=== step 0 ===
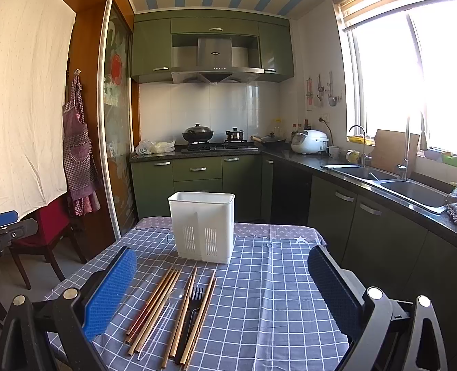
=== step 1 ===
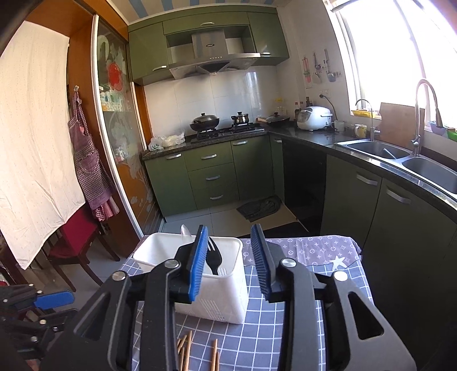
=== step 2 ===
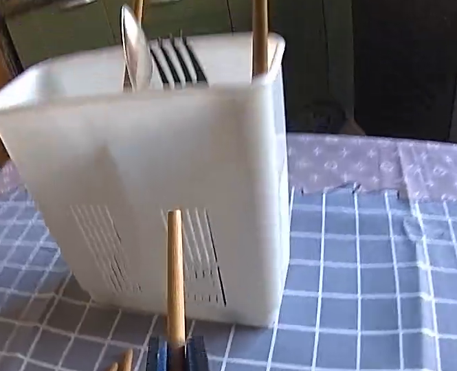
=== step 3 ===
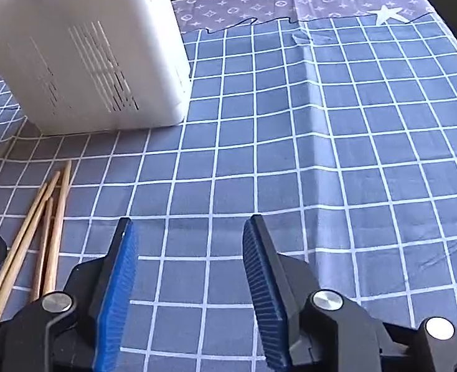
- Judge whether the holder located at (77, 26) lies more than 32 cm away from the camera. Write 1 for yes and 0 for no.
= 0
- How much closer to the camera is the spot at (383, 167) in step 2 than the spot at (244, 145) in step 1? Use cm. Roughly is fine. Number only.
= 131
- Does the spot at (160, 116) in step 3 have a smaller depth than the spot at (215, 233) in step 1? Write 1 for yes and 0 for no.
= 1
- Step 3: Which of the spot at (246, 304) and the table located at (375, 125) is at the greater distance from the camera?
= table located at (375, 125)
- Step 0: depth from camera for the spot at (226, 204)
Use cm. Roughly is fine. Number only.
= 43
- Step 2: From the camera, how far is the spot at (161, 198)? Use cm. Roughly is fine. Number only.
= 19
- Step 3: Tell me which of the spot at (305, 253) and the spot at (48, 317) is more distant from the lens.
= spot at (305, 253)
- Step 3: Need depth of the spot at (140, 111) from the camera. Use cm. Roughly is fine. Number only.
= 26
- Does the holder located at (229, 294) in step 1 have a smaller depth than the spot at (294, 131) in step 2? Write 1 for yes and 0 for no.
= 1
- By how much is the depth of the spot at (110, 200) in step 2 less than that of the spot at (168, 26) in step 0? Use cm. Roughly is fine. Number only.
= 145
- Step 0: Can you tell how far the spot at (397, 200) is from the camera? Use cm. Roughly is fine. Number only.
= 60
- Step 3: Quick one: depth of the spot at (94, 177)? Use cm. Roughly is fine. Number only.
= 26
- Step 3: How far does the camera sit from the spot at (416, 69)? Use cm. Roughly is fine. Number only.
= 27
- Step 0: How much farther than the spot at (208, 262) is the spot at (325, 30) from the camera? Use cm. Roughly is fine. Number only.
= 95
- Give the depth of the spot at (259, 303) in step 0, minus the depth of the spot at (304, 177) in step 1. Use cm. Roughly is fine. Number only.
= -84
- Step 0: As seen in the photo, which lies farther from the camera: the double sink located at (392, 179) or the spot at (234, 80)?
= spot at (234, 80)
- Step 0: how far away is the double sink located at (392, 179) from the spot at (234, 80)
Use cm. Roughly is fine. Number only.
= 197
